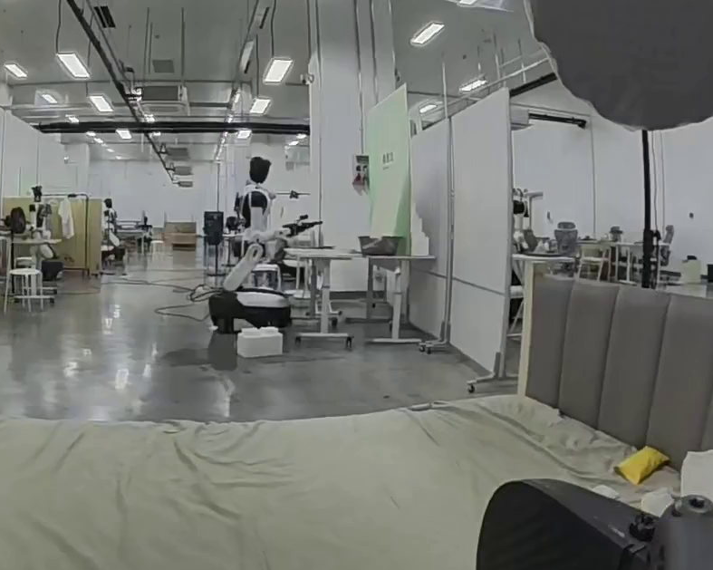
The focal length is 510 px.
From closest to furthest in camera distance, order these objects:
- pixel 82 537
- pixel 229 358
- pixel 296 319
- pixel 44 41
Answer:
pixel 82 537
pixel 229 358
pixel 296 319
pixel 44 41

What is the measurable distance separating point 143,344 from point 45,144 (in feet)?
14.823

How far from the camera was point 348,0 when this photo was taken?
6.344 metres

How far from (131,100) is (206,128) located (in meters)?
1.264

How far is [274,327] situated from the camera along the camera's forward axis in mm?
3879

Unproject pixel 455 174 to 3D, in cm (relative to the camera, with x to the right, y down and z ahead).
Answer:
(76.8, -80.5, 383.3)

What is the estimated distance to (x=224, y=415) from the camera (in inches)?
102.96

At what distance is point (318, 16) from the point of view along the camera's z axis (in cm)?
635.5

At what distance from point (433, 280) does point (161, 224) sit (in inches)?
181.48

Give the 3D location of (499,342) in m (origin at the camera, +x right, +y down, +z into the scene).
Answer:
(0.898, 0.361, 3.165)

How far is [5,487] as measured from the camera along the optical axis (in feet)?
2.439

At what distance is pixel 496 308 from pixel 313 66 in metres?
4.645

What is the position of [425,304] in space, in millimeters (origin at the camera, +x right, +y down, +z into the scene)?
(606, 169, 4517)

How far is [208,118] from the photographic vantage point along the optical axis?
762.7 centimetres

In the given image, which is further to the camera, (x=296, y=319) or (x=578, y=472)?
(x=296, y=319)

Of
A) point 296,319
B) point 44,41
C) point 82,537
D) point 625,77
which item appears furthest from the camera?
point 44,41

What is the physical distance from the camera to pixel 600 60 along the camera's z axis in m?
1.268

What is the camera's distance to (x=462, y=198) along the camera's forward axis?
371.9 cm

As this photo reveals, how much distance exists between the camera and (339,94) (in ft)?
21.147

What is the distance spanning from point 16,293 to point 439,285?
4695 mm

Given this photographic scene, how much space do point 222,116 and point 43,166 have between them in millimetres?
2957

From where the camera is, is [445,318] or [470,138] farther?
[445,318]

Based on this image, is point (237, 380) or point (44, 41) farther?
point (44, 41)
